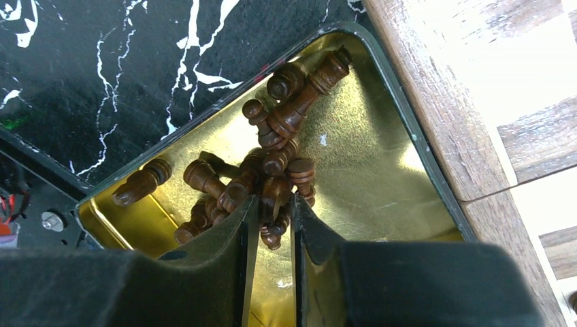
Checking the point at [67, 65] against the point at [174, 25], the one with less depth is the point at [174, 25].
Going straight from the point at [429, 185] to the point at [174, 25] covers 0.160 m.
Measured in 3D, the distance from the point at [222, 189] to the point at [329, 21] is 0.103 m.
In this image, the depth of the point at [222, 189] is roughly 0.166 m.
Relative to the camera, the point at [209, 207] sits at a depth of 0.180 m.
